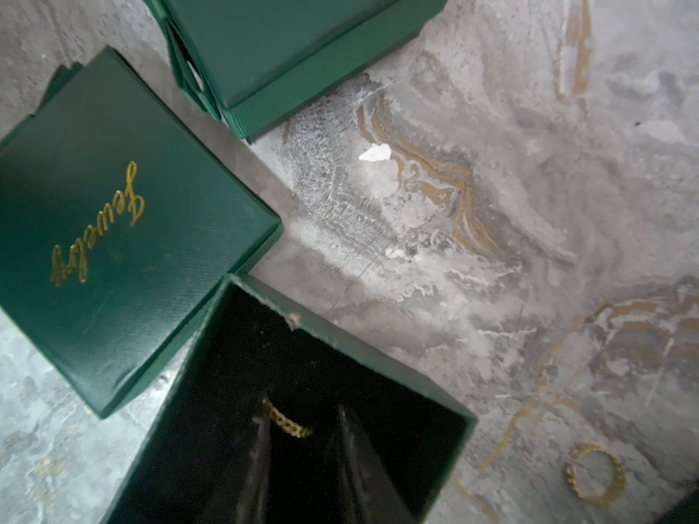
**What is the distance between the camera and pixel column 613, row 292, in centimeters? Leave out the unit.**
13

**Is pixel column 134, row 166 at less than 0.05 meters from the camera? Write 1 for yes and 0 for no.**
0

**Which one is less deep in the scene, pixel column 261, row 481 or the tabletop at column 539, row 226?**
pixel column 261, row 481

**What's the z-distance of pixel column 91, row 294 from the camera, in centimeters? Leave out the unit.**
8

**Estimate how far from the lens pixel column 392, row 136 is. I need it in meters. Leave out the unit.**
0.12

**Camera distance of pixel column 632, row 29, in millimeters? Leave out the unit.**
141

